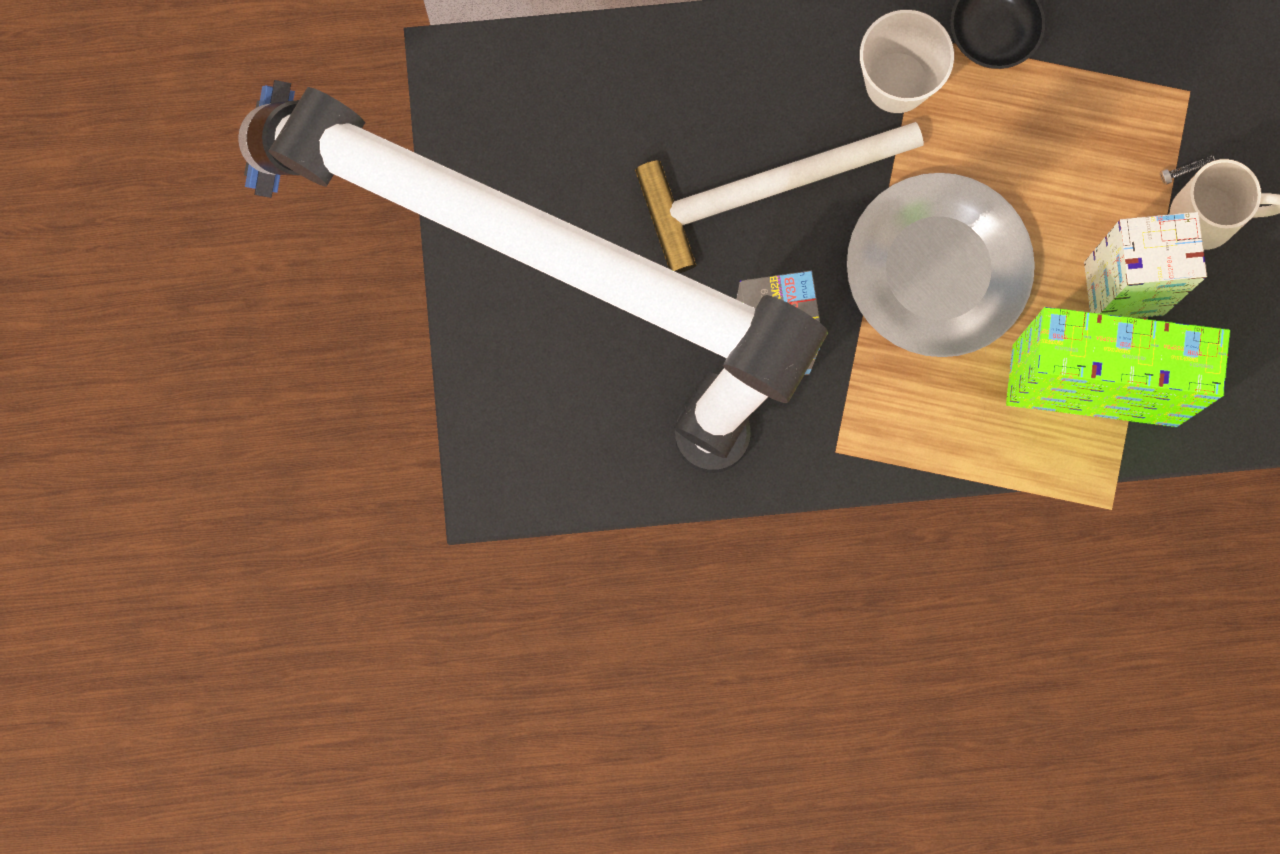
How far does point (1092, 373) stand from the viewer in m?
2.379

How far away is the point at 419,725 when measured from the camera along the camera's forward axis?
3461 mm

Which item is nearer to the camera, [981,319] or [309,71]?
[981,319]

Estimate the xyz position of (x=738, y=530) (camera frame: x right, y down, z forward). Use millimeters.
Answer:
(130, 137, 3494)

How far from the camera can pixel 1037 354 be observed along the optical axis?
239.6 cm

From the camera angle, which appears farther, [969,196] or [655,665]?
[655,665]

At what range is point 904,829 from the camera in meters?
3.442

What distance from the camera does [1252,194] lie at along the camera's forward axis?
253.6cm

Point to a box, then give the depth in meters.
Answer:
(1145,265), 2.404 meters

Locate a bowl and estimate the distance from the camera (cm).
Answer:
(997, 30), 263.6 cm

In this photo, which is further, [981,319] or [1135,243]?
[981,319]

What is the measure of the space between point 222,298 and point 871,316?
1239mm

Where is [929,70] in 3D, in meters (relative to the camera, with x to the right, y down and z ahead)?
(0.286, -0.353, 2.615)

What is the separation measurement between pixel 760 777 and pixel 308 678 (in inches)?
23.88

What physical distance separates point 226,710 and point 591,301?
110.8 cm

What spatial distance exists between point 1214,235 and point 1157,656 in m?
1.054

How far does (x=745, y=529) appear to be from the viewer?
349.5cm

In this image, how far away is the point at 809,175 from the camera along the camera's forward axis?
102.23 inches

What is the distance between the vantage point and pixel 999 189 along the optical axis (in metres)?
2.618
